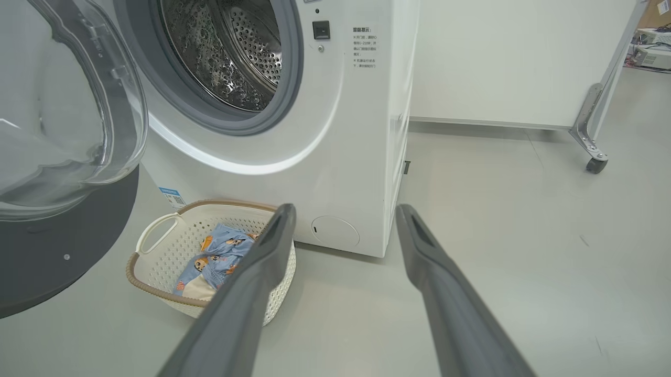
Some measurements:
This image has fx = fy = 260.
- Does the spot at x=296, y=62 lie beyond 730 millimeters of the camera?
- No
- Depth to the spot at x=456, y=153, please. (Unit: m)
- 0.93 meters
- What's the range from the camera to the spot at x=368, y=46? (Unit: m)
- 0.32 meters
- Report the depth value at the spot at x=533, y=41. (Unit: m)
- 0.75 meters
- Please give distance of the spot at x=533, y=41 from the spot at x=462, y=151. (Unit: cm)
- 37 centimeters
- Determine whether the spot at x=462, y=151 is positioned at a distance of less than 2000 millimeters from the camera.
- Yes
